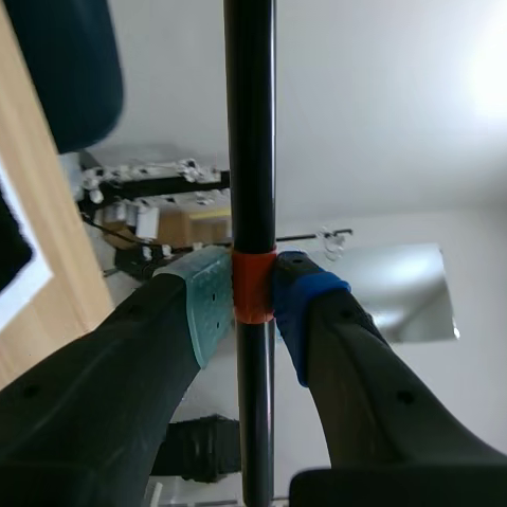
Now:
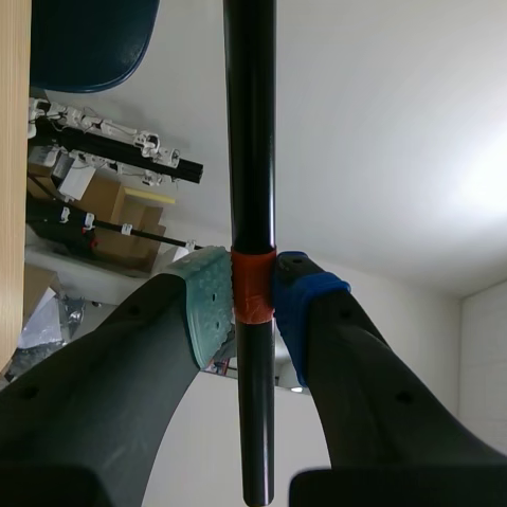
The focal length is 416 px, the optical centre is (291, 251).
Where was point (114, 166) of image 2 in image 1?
[171, 199]
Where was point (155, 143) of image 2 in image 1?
[193, 166]
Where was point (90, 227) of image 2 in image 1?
[169, 256]
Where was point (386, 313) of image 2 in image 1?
[467, 244]
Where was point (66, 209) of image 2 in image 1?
[145, 248]
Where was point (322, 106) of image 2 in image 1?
[318, 75]
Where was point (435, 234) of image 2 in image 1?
[482, 149]
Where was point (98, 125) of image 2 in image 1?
[145, 170]
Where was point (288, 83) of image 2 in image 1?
[280, 68]
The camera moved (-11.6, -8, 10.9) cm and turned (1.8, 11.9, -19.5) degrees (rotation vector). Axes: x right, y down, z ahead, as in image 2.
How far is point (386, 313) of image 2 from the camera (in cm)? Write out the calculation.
Same point in image 1: (467, 244)
Lens distortion: small
Without the rotation = (467, 244) rotated by (-1.8, -11.9, 19.5) degrees = (365, 299)
Disparity in x = 365 − 386 = -21 px
Pixels from centre = 365 − 291 = 74 px
Depth = (focal length × move right − pixels from centre × move ahead) ÷ disparity = (416 × (-11.6) − 74 × 10.9) ÷ (-21) = (-4825.6 − 806.6) ÷ (-21) = -5632.2 ÷ (-21) = 268.2 cm
